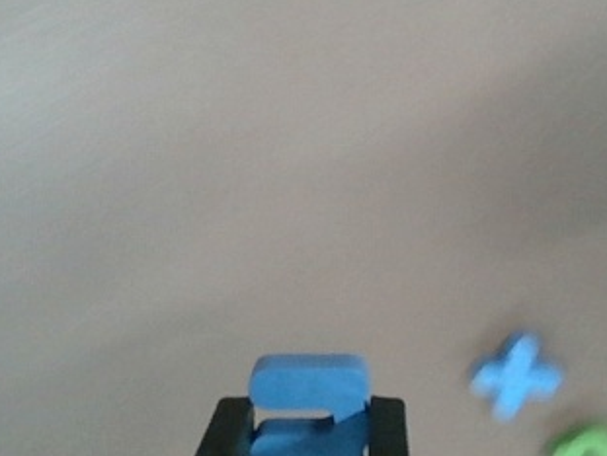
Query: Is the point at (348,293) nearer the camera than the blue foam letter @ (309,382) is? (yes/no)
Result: no
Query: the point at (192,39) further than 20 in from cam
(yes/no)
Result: no
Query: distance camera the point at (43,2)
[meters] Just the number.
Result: 0.240
